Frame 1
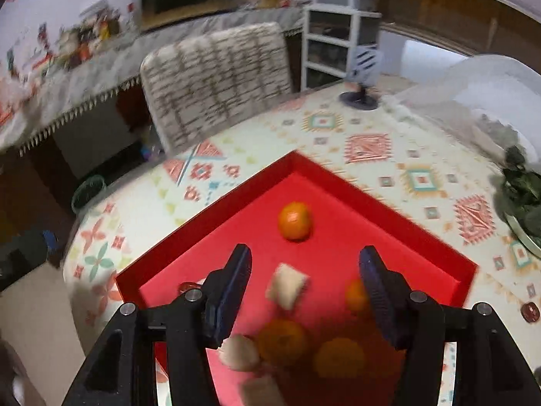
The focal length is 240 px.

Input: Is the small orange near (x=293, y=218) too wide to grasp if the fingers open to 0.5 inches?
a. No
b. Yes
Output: b
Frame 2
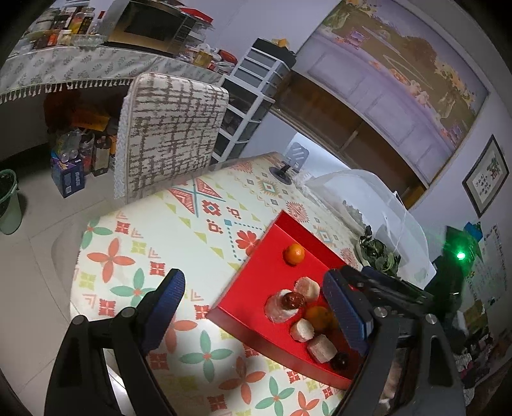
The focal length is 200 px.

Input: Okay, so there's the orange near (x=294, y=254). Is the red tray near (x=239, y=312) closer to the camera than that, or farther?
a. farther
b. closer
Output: b
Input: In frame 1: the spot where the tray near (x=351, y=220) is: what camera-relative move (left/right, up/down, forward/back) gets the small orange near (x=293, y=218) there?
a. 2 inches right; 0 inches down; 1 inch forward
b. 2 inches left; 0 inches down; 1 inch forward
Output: a
